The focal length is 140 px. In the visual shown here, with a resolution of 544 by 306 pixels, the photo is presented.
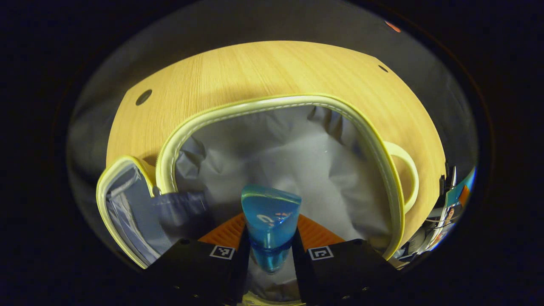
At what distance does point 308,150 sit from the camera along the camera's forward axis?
179 mm

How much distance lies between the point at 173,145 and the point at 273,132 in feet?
0.378

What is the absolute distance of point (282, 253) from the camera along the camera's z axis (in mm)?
91

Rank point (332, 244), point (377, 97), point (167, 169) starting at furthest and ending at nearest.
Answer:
point (377, 97)
point (167, 169)
point (332, 244)

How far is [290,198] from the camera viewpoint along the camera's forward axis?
9.9 centimetres

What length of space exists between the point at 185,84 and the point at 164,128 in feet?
0.409

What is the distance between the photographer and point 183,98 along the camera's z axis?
205mm

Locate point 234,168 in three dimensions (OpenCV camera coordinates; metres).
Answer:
(-0.046, 0.018, 0.168)

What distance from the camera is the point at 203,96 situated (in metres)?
0.207

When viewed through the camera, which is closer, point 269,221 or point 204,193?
point 269,221

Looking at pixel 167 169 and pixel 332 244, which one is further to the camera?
pixel 167 169

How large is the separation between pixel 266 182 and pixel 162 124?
0.228 metres

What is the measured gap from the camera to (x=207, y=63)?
0.232 meters

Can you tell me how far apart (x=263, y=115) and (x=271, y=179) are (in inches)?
3.46

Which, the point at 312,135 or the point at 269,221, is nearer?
the point at 269,221

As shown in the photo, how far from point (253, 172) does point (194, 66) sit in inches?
12.98

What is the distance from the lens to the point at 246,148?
0.550 ft

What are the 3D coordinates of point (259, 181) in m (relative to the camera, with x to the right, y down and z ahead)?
(-0.015, 0.037, 0.167)

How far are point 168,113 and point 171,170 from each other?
175 millimetres

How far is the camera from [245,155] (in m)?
0.170

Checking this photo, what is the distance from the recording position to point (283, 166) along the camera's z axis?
17.3 cm

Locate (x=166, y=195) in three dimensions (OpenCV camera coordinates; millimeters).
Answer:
(-94, 41, 91)

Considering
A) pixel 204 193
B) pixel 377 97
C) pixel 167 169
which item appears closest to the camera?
pixel 167 169
